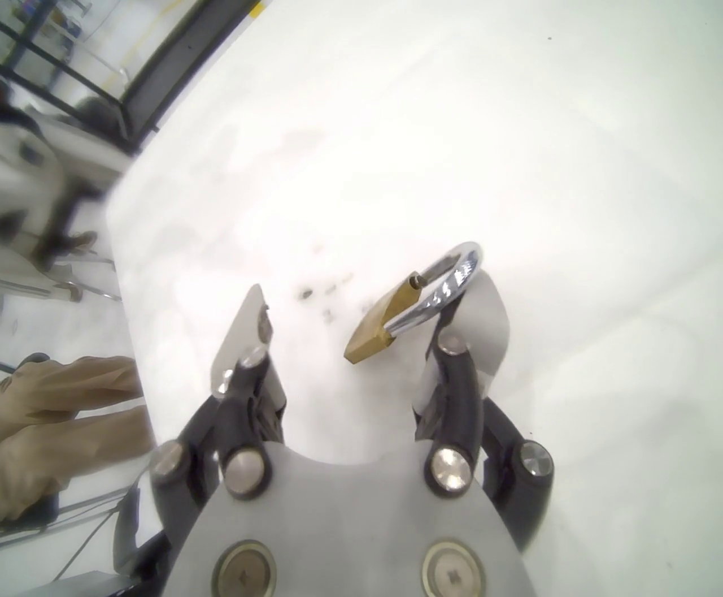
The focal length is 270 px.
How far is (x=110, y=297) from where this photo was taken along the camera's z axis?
1.408 meters

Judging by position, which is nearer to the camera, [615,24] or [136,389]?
[615,24]

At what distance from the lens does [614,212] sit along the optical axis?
0.421 ft

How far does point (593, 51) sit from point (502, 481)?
23.1cm

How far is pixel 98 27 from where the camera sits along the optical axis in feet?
5.526

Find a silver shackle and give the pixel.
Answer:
(455, 276)

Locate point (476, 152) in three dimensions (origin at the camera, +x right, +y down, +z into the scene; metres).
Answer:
(0.072, -0.082, 0.163)

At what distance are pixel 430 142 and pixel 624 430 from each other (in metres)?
0.187

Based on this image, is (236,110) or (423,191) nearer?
(423,191)

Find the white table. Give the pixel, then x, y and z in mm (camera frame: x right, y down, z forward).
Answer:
(509,141), at (90, -86, 157)

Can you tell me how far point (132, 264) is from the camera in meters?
0.295

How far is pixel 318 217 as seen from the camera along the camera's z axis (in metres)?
0.202

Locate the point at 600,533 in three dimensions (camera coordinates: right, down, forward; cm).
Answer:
(10.8, 11.0, 10.7)

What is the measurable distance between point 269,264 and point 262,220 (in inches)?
1.65

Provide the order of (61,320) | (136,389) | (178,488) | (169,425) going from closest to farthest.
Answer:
(178,488) → (169,425) → (136,389) → (61,320)

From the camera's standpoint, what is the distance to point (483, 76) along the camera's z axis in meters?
0.171

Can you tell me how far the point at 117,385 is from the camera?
681mm

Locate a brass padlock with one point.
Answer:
[371,329]

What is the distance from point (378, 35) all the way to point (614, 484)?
0.331 m

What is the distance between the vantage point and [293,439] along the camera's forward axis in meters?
0.175
